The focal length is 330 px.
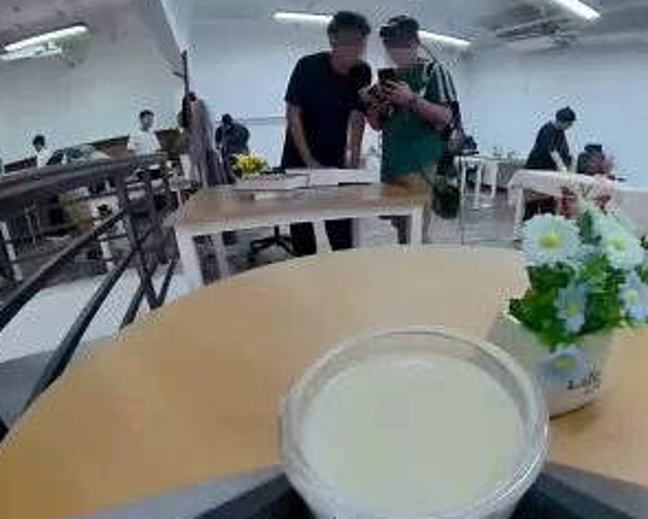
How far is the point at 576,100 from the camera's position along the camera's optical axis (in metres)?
4.137

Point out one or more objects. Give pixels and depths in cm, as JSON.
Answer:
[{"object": "cup", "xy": [416, 449], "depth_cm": 5.8}]

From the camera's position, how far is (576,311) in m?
0.175

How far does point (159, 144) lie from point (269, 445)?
605.2 centimetres

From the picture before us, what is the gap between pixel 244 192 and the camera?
5.443 ft

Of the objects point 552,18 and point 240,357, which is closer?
point 240,357

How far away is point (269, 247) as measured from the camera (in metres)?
3.290

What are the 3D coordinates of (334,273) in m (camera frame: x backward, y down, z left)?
(-0.578, 0.024, -0.018)

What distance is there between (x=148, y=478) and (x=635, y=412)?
0.420 metres

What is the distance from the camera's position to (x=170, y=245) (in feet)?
9.310

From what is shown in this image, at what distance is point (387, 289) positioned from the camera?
502 mm

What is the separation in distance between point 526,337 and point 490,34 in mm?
6637

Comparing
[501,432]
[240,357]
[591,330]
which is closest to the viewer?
[501,432]

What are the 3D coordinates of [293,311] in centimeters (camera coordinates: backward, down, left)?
(-45.7, 7.0, 4.3)

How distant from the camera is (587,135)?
405.4 centimetres

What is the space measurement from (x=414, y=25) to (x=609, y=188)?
196.3 cm

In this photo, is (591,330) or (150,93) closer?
(591,330)

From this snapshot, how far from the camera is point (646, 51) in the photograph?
297.2 centimetres
